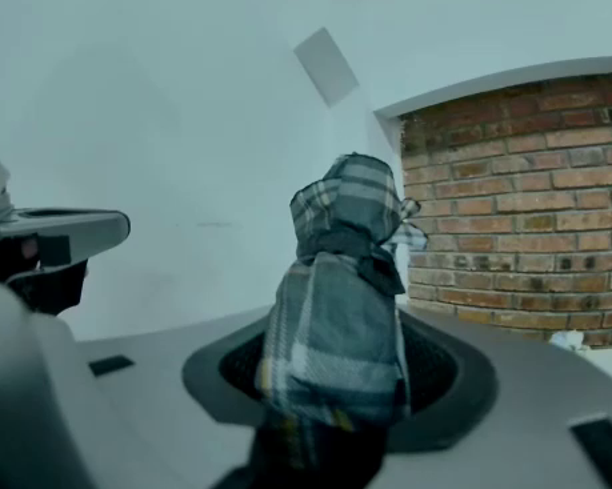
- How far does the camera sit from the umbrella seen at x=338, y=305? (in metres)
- Approx. 0.08 metres
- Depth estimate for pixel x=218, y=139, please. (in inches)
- Approx. 16 inches
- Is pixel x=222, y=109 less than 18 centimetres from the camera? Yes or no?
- No
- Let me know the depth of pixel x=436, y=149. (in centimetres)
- Approx. 53 centimetres
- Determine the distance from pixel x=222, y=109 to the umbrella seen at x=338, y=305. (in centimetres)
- Approx. 51 centimetres
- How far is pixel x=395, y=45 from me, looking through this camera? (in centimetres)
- Approx. 41 centimetres
